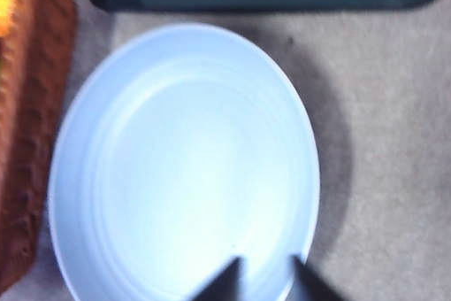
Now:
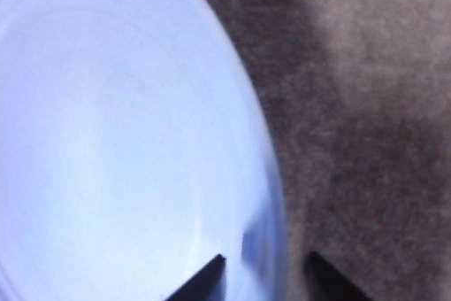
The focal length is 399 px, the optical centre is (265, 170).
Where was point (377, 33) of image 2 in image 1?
[361, 90]
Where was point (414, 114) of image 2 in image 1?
[380, 126]
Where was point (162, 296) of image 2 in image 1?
[236, 246]
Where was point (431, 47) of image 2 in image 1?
[386, 95]
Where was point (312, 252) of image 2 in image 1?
moved
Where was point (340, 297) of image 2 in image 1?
on the gripper
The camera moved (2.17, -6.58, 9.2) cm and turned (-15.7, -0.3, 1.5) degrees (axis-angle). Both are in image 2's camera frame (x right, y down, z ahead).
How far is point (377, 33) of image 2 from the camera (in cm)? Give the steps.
Same point in image 1: (361, 90)
Lens distortion: small
Without the rotation = (361, 90) rotated by (15.7, 0.3, -1.5) degrees = (369, -37)
Disparity in y = -37 − 33 = -70 px
Pixels from centre = -37 − 170 = -207 px
Depth = (focal length × move down − pixels from centre × move ahead) ÷ disparity = (399 × (-6.58) − (-207) × 9.2) ÷ (-70) = (-2625.42 − (-1904.4)) ÷ (-70) = -721.02 ÷ (-70) = 10.3 cm
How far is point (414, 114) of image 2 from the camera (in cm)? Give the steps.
Same point in image 1: (380, 126)
Lens distortion: small
Without the rotation = (380, 126) rotated by (15.7, 0.3, -1.5) degrees = (388, 5)
Disparity in y = 5 − 114 = -109 px
Pixels from centre = 5 − 170 = -165 px
Depth = (focal length × move down − pixels from centre × move ahead) ÷ disparity = (399 × (-6.58) − (-165) × 9.2) ÷ (-109) = (-2625.42 − (-1518)) ÷ (-109) = -1107.42 ÷ (-109) = 10.2 cm
